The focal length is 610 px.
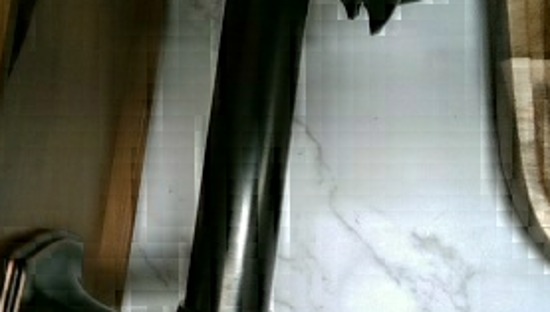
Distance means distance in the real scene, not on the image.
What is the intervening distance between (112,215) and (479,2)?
6.06 inches

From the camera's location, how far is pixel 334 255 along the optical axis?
228 mm

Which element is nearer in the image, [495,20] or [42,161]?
[42,161]

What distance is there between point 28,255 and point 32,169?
17mm

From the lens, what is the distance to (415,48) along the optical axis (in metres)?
0.231

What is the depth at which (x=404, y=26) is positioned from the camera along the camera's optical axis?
0.231 m

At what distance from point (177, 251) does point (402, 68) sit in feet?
0.353

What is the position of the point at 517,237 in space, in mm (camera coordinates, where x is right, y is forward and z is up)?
(87, 228, -29)

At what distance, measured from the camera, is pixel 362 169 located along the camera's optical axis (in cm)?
22.9

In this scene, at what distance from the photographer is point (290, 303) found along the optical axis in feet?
0.746

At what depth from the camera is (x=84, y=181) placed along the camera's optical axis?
0.530 feet

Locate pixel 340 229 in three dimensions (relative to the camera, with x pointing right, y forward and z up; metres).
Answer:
(0.024, 0.229, -0.027)

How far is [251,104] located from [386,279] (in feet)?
0.411

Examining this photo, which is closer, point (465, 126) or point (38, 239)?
point (38, 239)

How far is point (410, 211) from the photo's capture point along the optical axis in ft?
0.750

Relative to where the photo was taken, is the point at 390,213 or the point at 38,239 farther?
the point at 390,213

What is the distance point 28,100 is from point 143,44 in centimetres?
9.6

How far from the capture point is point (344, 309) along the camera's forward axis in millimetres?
227

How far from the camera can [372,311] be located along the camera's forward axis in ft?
0.745

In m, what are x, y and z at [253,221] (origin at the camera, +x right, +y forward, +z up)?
(-0.004, 0.125, -0.013)

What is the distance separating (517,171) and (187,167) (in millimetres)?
117
